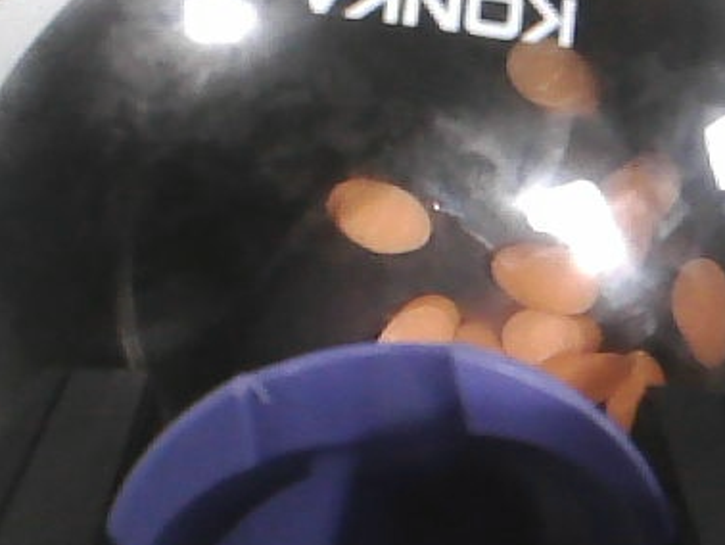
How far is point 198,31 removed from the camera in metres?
0.17

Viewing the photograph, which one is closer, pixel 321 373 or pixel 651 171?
pixel 321 373

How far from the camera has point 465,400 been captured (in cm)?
7.6

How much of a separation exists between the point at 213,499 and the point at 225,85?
0.362 ft

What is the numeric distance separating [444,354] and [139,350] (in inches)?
4.88

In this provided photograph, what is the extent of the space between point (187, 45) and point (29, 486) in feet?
0.37

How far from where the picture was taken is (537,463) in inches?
3.07

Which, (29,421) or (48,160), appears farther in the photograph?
(48,160)

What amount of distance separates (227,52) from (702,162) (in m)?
0.09

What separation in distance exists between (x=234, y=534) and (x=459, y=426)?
2.1 cm

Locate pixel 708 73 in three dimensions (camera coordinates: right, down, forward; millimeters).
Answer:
(58, -33, 155)

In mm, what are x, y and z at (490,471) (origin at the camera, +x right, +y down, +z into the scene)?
(11, 17, 79)

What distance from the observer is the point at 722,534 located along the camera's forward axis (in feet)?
0.24

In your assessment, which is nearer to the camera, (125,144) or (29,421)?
(29,421)

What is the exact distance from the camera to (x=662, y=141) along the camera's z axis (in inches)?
6.52

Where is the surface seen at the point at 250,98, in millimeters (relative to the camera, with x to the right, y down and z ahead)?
(-21, -32, 175)

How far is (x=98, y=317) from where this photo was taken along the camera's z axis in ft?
0.60

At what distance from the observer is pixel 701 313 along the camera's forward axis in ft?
0.56

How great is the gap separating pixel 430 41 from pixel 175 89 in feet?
0.16

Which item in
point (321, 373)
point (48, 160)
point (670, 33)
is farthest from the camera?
point (48, 160)

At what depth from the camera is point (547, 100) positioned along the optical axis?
0.567 feet

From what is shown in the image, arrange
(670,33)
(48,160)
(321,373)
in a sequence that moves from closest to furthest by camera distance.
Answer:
(321,373) → (670,33) → (48,160)

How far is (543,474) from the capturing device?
0.08 metres
